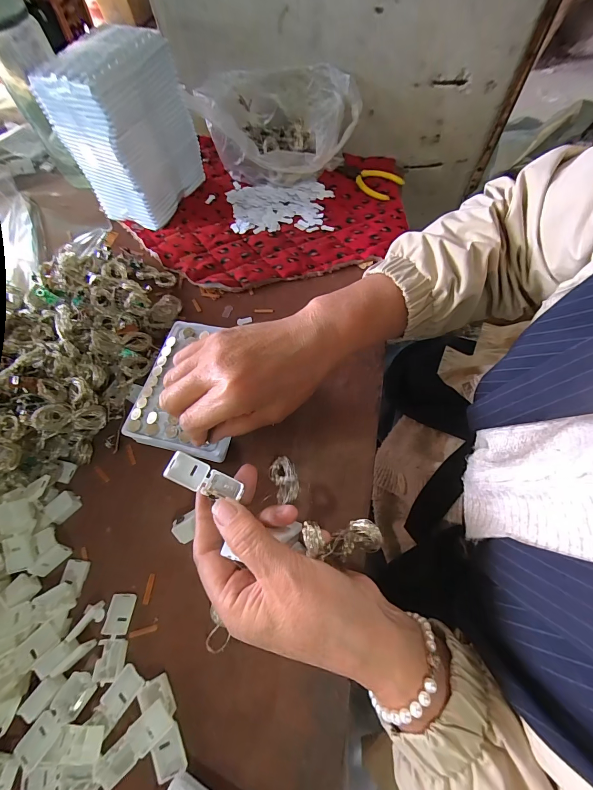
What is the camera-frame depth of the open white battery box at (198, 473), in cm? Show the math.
Edge pixels: (168, 463), (242, 497)
Real size across the view ≈ 5.7 cm
Size in the image = √((242 - 168)² + (497 - 463)²) = 81 px
Focal length ≈ 330 px
Distance from the camera = focal length × real size / size in the image = 330 × 5.7 / 81 = 23.2 cm
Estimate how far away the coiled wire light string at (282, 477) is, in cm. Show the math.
Edge pixels: (278, 456), (292, 504)
Real size across the view ≈ 4.3 cm
Size in the image = √((292 - 278)² + (504 - 456)²) = 50 px
Distance from the camera = focal length × real size / size in the image = 330 × 4.3 / 50 = 28.4 cm
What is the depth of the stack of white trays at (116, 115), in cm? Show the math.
Edge pixels: (65, 48), (171, 218)
Real size across the view ≈ 24.0 cm
Size in the image = √((171 - 65)² + (218 - 48)²) = 200 px
Distance from the camera = focal length × real size / size in the image = 330 × 24.0 / 200 = 39.6 cm
